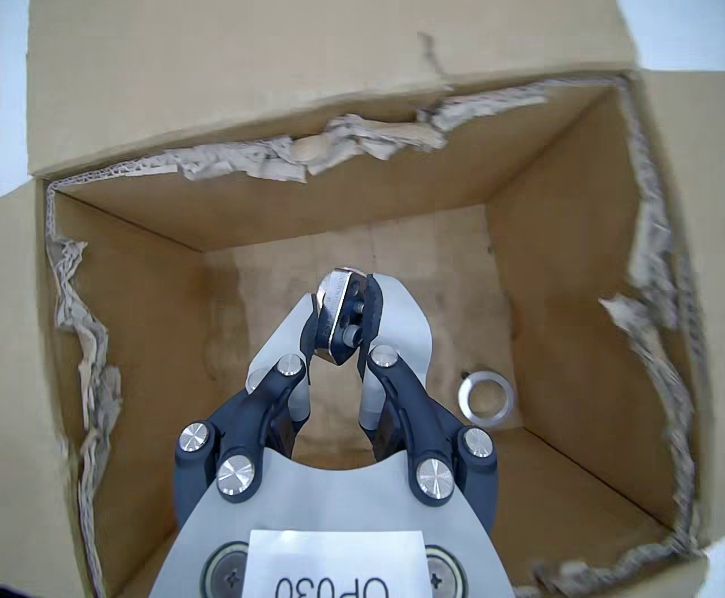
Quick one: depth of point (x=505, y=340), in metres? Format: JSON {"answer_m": 0.521}
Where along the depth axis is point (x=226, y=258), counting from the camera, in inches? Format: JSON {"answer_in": 22.9}
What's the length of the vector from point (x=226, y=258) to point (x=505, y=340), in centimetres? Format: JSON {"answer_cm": 60.1}
